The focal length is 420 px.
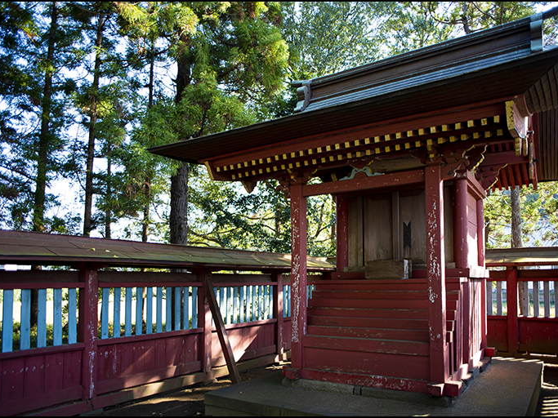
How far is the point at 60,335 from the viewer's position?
205 inches

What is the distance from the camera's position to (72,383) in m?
5.24

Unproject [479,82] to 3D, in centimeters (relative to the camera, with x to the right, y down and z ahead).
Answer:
(198, -125, 412)

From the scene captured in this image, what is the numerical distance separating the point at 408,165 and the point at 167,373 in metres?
4.84

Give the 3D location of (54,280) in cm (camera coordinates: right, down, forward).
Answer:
(-271, 86, 518)

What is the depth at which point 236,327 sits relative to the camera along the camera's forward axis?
7.68 meters

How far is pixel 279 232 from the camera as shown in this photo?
1547cm

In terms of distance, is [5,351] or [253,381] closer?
[5,351]

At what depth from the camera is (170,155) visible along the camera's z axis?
6438 mm

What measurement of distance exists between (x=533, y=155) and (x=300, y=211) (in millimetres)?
3806

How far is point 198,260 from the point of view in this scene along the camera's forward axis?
21.8 ft

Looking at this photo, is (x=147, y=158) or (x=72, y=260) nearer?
(x=72, y=260)

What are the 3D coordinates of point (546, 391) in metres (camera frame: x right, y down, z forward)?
(4.02, 2.74, 6.24)

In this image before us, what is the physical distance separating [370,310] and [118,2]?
9.50 m

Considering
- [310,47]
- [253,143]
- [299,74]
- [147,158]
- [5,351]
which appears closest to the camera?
[5,351]

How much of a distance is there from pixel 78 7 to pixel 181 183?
5211mm

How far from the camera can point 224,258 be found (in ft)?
24.3

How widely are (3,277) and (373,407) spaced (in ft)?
14.3

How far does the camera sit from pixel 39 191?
10.5 meters

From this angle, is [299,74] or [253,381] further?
[299,74]

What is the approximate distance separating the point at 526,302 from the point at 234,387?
20.9 ft

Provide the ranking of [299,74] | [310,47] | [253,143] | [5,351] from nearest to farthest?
[5,351]
[253,143]
[299,74]
[310,47]

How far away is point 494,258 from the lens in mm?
8762
